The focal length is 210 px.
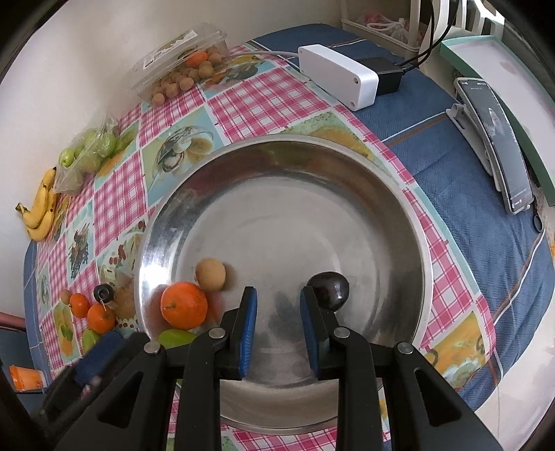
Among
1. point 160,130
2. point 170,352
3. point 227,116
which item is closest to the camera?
point 170,352

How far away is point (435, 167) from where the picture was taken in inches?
6.42

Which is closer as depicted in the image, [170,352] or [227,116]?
[170,352]

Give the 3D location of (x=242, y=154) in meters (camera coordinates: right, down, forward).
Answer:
(-0.030, -0.073, 0.175)

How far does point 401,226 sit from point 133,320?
0.901 feet

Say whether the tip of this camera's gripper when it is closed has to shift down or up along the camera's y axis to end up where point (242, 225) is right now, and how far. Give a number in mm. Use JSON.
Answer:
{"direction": "up", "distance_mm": 48}

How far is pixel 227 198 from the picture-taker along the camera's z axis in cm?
19.3

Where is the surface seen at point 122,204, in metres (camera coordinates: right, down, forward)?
(-0.214, -0.048, 0.238)

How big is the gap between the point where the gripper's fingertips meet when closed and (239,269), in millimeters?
59

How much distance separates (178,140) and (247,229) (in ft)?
0.563

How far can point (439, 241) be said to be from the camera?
145 mm

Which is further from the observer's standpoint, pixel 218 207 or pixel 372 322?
pixel 218 207

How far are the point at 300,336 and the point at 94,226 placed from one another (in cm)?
33.2

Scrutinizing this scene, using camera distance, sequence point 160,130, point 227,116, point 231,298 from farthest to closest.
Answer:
point 160,130, point 227,116, point 231,298

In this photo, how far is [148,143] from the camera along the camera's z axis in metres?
0.256

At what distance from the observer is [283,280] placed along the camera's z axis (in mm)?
167

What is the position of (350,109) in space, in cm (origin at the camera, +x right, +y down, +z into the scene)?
(8.6, -14.8, 20.2)

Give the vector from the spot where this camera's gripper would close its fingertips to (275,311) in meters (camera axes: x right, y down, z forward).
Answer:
(-0.002, 0.021, 0.033)

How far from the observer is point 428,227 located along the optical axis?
151 millimetres

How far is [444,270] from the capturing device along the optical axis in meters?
0.138

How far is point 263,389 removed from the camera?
143mm

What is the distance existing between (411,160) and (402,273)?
0.118m

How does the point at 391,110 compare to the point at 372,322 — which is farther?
the point at 391,110

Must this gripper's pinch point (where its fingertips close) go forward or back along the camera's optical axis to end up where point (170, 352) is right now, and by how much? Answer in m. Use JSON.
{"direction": "back", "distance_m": 0.058}

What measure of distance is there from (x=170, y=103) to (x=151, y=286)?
0.313 metres

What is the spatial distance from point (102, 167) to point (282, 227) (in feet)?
1.203

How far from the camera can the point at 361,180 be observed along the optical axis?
0.495ft
